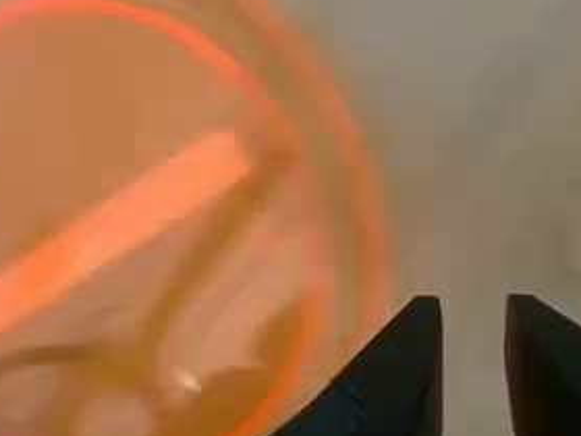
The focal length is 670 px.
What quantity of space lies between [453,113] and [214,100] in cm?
5.7

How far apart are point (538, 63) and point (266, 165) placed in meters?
0.067

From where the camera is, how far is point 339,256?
162mm

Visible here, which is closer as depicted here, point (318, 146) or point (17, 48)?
point (318, 146)

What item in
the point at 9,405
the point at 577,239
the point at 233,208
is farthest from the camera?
the point at 9,405

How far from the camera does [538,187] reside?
0.475ft

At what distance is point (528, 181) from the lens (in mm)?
145

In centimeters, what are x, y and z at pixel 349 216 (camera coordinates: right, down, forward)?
(1.4, 0.0, 15.9)

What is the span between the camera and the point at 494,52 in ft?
0.471

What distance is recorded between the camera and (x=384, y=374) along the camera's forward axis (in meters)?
0.074

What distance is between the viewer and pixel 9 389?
197 millimetres

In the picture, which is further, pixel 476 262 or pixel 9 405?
pixel 9 405

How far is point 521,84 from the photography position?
0.468 ft

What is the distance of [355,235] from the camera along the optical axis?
0.524 ft

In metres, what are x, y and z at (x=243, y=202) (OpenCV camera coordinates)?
(-0.010, -0.004, 0.167)

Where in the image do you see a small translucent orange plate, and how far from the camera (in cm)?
(92, 187), 17.9 cm

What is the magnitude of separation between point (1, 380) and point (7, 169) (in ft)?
0.191

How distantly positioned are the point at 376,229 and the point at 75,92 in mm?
82
